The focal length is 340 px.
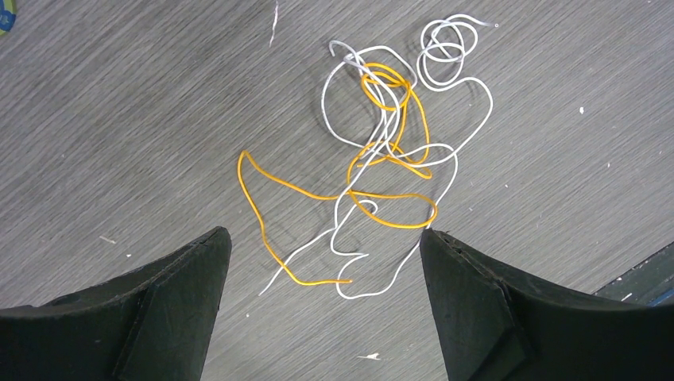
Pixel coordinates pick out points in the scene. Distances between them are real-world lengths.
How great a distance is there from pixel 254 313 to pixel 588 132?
31.1 centimetres

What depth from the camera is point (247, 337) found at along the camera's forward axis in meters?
0.293

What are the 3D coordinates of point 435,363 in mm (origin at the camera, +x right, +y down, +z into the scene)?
(99, 175, 345)

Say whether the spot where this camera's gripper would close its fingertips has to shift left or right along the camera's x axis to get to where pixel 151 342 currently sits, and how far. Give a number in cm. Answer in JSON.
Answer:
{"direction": "left", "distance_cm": 4.1}

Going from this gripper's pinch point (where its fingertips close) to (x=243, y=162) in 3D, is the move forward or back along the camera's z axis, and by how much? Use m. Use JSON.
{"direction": "forward", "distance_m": 0.088}

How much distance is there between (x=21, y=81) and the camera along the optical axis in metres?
0.198

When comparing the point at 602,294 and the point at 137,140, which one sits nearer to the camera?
the point at 137,140

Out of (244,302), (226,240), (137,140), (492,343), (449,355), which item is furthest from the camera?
(244,302)

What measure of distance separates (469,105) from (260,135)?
15.2cm

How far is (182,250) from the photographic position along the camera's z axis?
0.366 ft

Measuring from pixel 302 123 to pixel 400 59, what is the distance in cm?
7.9

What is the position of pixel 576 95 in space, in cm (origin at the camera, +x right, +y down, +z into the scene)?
(18.5, -7.4, 26.2)

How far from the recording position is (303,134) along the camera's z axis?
23.8cm

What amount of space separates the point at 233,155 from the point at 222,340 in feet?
0.537

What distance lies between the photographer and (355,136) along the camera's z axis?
0.803 ft

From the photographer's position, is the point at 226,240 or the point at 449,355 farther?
the point at 226,240

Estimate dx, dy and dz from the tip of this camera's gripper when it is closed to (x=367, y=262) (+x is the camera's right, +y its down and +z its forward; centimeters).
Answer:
(2.9, 4.1, 13.6)

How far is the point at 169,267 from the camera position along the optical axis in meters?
0.096

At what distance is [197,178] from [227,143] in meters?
0.033

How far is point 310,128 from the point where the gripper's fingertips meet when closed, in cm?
10.8

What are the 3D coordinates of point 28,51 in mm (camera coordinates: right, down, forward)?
(-175, -80, 193)

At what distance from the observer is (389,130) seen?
24.6cm

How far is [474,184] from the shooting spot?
276 millimetres

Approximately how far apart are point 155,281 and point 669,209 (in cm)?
43.1

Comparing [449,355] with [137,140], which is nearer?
[449,355]

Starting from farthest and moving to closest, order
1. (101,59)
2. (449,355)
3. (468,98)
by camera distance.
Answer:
(468,98) > (101,59) > (449,355)

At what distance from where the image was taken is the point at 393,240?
282 mm
